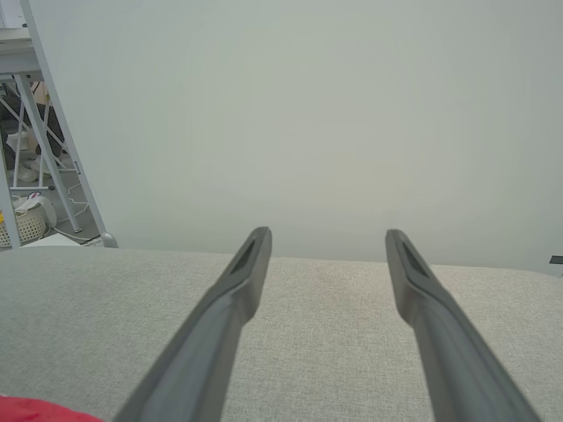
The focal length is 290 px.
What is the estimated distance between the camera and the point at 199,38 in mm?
508

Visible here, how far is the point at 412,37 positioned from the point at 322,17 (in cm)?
14.1

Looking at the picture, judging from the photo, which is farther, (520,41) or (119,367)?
(520,41)

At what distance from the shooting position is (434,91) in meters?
0.433

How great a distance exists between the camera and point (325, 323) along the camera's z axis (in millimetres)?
319

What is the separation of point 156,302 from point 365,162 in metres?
0.394

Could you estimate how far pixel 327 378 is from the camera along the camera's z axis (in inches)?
10.22

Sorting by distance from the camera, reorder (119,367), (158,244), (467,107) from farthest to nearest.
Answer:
(158,244), (467,107), (119,367)

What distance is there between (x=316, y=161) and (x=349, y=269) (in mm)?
221

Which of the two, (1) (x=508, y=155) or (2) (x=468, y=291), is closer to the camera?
(2) (x=468, y=291)

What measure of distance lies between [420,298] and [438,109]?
1.551 ft

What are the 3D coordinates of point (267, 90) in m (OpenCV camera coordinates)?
(-0.024, -0.212, 0.510)

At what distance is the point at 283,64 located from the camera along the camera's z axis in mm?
483

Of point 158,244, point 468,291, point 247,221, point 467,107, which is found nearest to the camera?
point 468,291

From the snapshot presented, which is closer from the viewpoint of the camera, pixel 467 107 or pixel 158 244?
pixel 467 107

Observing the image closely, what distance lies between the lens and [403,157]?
19.36 inches

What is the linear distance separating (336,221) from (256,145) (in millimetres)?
219

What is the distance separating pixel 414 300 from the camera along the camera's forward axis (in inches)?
2.91

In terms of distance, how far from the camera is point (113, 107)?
0.613 m

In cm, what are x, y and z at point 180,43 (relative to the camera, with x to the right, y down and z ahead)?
(-17.6, -29.5, 52.1)

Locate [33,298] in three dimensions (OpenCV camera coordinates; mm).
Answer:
(-332, 118, 416)

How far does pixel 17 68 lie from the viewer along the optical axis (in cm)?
82.2

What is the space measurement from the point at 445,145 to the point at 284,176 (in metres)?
0.298
